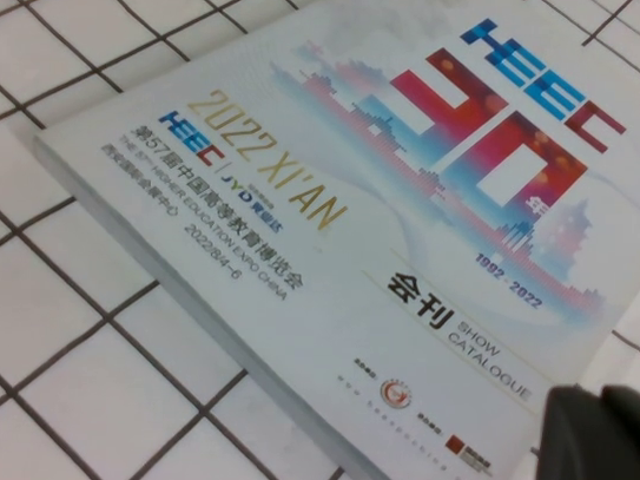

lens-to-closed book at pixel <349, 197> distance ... 31.0 centimetres
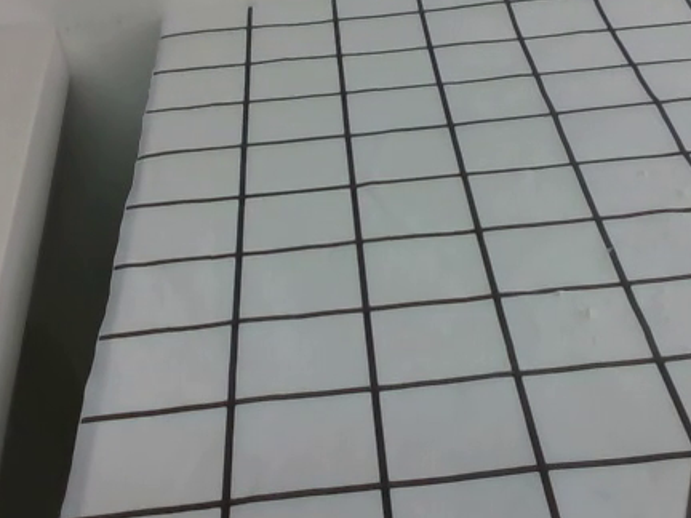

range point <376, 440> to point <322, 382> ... 3.5 centimetres
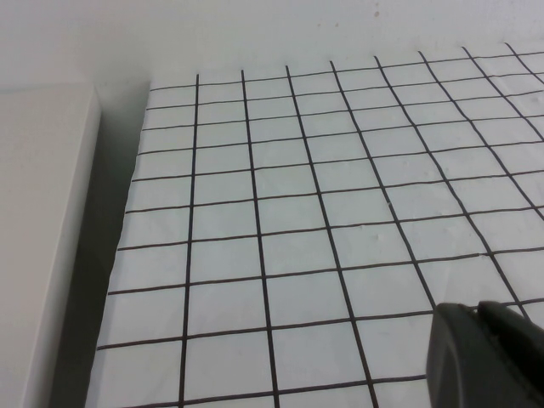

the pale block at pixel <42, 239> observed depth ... 40.1 centimetres
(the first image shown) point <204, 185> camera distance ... 29.0 centimetres
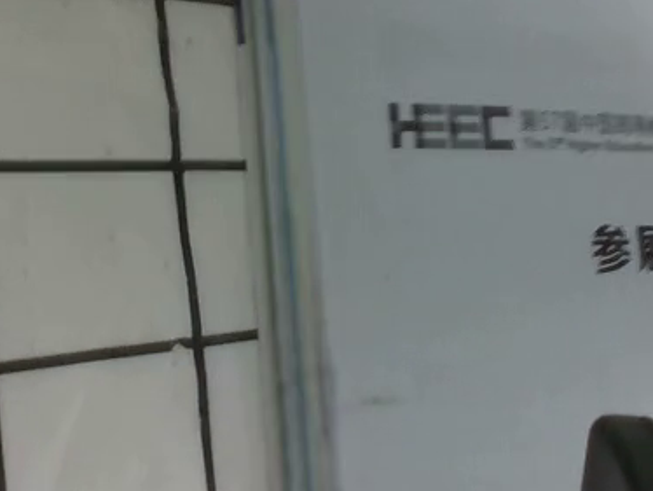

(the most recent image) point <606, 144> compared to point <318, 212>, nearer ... point <318, 212>
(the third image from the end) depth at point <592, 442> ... 32.0 centimetres
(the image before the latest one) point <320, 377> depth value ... 28.6 centimetres
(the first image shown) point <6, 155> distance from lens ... 28.2 centimetres
